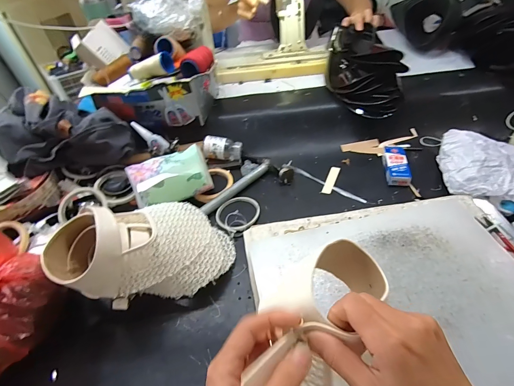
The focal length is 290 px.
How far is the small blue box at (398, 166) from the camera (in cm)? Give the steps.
Edge pixels: (392, 146), (401, 186)
Real size: about 8.7 cm
Size in the image = sqrt((401 - 392)^2 + (186 - 146)^2) = 41 px
Distance = focal length * real size / size in the image = 290 * 8.7 / 41 = 61.5 cm
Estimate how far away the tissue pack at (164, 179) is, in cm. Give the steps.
Edge pixels: (133, 191), (207, 165)
Real size: about 15.6 cm
Size in the image = sqrt((207 - 133)^2 + (191 - 165)^2) = 78 px
Distance = focal length * real size / size in the image = 290 * 15.6 / 78 = 58.0 cm
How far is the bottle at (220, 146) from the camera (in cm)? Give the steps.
Edge pixels: (202, 146), (242, 151)
Real size: about 9.3 cm
Size in the image = sqrt((242 - 202)^2 + (151 - 146)^2) = 40 px
Distance = focal length * real size / size in the image = 290 * 9.3 / 40 = 67.4 cm
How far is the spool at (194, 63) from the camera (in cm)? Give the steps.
Edge pixels: (179, 69), (213, 54)
Real size: about 8.4 cm
Size in the image = sqrt((213 - 179)^2 + (69 - 54)^2) = 37 px
Distance = focal length * real size / size in the image = 290 * 8.4 / 37 = 65.8 cm
